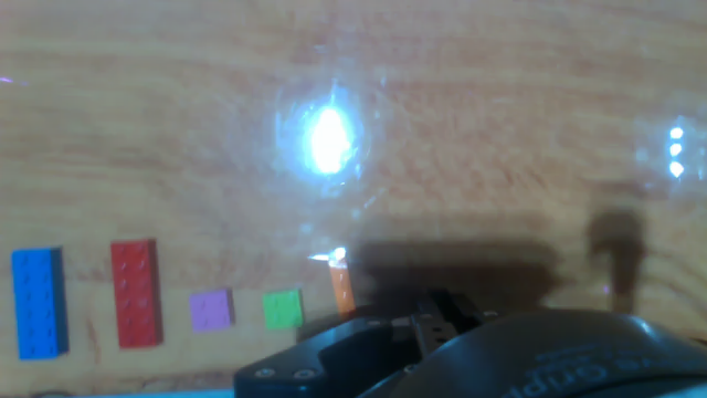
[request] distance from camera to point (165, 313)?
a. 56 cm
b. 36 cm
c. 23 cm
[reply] c
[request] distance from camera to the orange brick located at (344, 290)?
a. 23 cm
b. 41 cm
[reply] a
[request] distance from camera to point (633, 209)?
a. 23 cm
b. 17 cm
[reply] a
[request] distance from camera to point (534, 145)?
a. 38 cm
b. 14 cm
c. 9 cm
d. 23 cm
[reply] d
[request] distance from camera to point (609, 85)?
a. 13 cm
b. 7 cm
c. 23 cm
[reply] c
